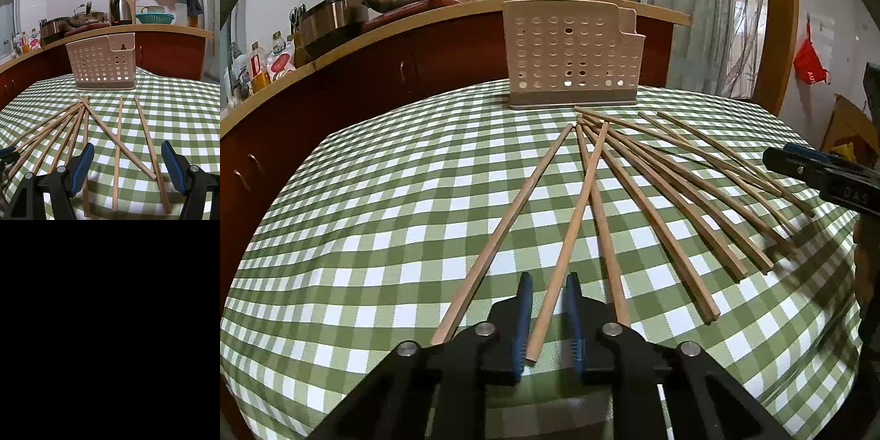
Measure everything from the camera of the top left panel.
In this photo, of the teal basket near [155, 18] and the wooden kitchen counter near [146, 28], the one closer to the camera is the wooden kitchen counter.
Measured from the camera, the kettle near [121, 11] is 600mm away.
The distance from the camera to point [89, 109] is 260mm.
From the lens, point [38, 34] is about 927mm away.
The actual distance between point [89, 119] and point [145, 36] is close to 519mm.
